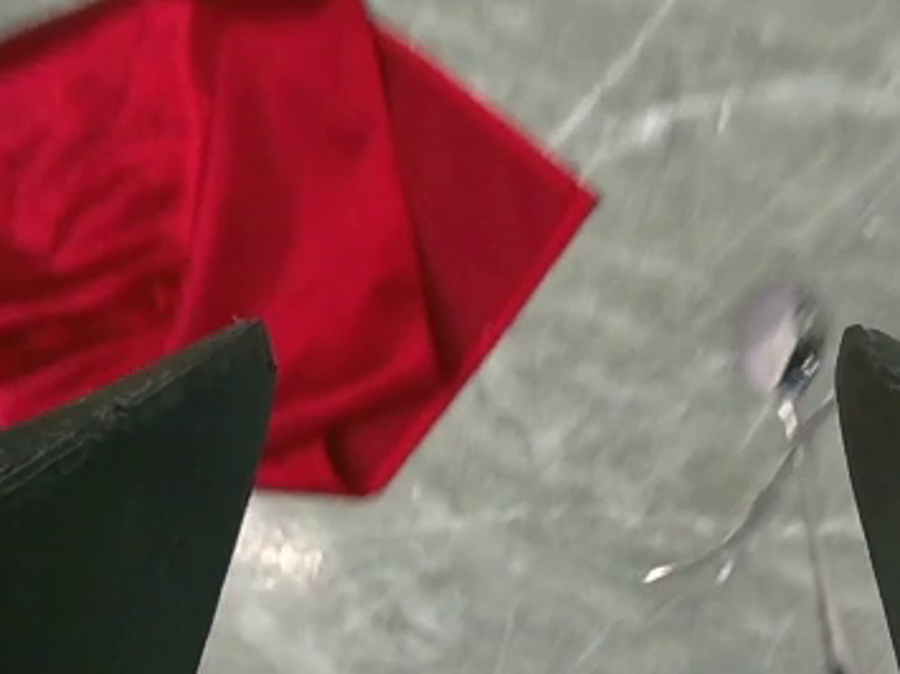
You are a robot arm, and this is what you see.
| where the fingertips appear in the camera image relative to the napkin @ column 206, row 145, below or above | below |
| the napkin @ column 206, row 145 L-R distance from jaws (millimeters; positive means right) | -160 |
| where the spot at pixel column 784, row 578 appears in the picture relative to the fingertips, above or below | below |
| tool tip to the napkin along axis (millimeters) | 220 |
